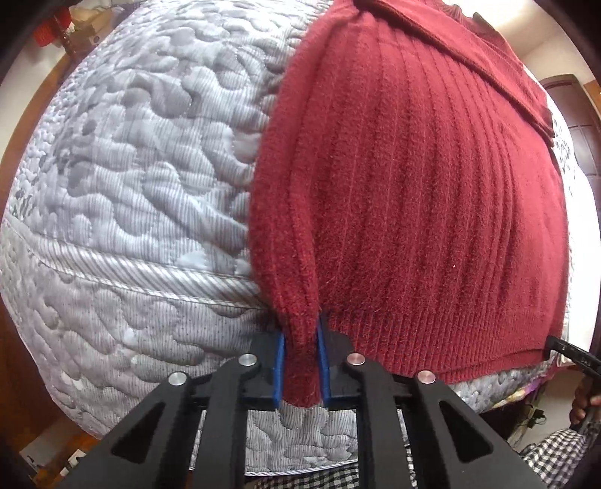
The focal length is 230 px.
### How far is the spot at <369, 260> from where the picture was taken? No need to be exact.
Approximately 5 inches.

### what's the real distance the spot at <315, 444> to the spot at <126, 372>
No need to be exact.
Approximately 5 inches.

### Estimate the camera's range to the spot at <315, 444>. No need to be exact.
Approximately 5 inches.

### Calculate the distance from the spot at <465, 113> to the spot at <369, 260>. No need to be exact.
Approximately 6 inches.

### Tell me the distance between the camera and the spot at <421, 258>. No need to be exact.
Approximately 5 inches.

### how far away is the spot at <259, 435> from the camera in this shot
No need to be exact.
Approximately 4 inches.

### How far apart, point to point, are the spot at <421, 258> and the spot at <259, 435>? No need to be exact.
Approximately 6 inches.

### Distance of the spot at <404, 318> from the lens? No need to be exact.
Approximately 5 inches.

